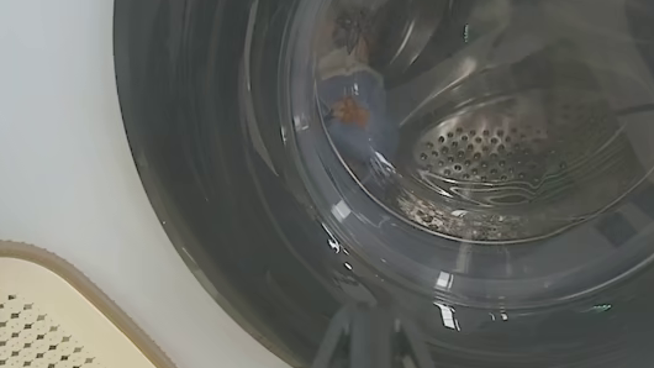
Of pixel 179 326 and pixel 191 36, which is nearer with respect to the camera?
pixel 191 36

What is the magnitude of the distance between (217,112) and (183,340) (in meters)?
0.216

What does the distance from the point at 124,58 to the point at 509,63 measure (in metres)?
0.239

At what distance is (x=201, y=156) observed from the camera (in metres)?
0.386

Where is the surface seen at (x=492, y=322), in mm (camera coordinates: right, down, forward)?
(119, 101, 419)

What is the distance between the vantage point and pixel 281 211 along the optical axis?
40.4 centimetres

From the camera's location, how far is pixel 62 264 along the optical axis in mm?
437

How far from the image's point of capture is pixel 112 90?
41.1cm

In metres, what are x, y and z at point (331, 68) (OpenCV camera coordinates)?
(0.004, -0.075, 0.402)

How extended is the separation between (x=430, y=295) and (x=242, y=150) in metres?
0.171

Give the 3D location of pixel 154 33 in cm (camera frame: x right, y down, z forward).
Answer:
(-9.8, -8.5, 35.9)

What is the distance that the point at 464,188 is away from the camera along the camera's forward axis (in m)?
0.437

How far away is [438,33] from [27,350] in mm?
378

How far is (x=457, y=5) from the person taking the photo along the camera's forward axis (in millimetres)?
375

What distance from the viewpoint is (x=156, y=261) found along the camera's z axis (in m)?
0.469

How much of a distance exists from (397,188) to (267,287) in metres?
0.119

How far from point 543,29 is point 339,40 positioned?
0.129 meters

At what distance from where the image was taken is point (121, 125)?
0.422 metres

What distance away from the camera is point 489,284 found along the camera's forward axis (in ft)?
1.435
